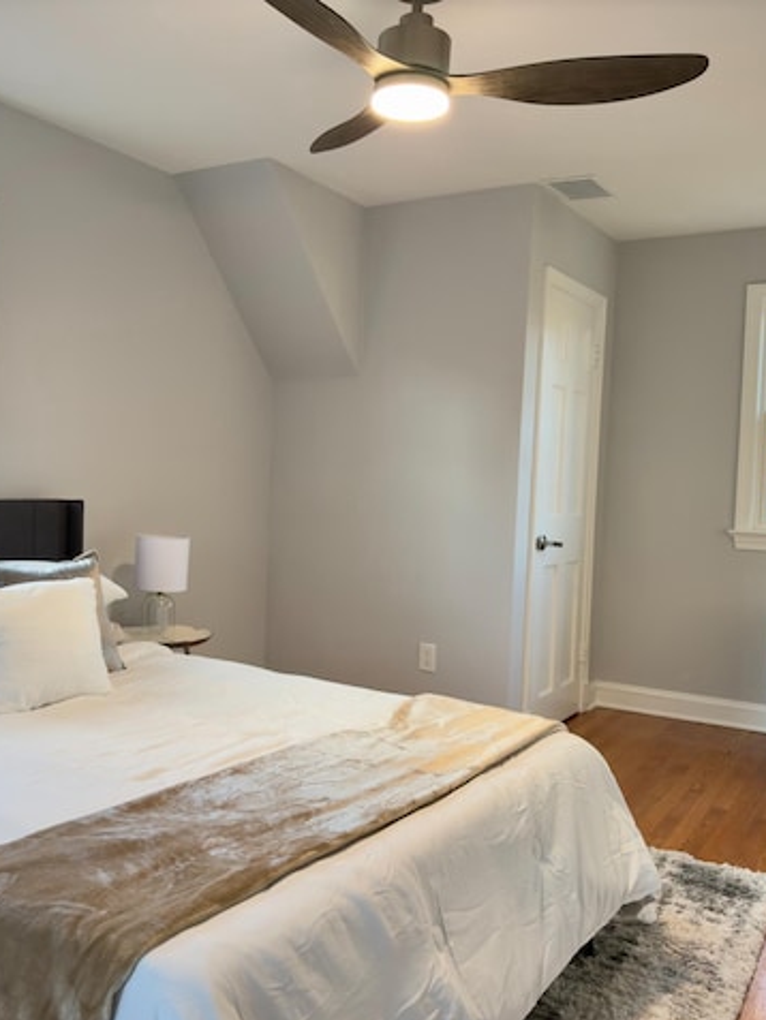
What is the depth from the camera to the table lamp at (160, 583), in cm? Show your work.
Edges: (161, 535), (161, 633)
Physical span parallel to the image plane: about 38.7 cm
Span in pixels = 633 - 535 = 98 px
Focal length: about 960 px
Depth = focal length * physical span / span in pixels = 960 * 38.7 / 98 = 379.1 cm
